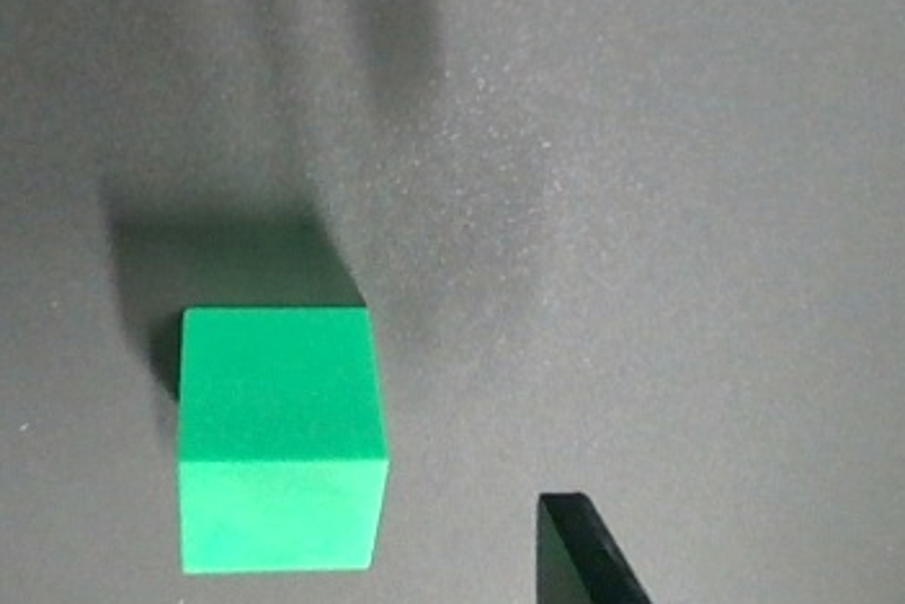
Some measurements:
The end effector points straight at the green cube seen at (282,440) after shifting 0.5 cm to the right and 1.9 cm up.
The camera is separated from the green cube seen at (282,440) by 16.7 cm.
